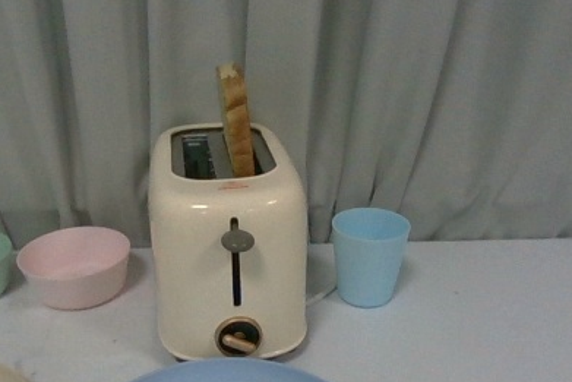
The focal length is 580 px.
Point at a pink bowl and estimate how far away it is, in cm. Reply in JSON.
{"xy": [65, 284], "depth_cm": 57.4}
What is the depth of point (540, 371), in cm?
50.6
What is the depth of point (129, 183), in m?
0.647
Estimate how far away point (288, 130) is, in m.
0.608
